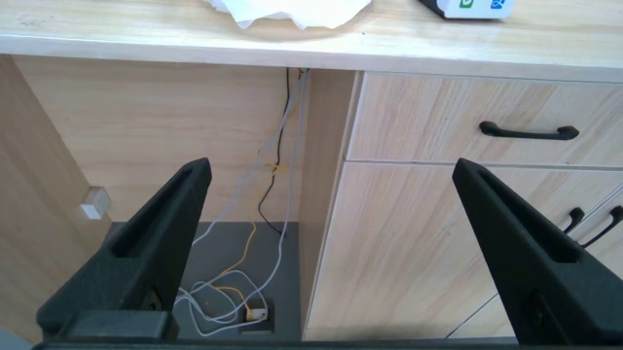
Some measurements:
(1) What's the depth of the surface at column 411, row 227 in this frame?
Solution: 551 millimeters
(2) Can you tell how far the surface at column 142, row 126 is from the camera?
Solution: 995 millimeters
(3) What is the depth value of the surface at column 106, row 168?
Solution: 1115 millimeters
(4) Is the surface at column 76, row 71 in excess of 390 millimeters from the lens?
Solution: Yes
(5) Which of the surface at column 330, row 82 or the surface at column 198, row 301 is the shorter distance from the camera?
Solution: The surface at column 330, row 82
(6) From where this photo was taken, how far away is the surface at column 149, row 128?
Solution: 999 millimeters
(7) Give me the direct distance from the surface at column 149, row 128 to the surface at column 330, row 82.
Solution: 702 millimeters
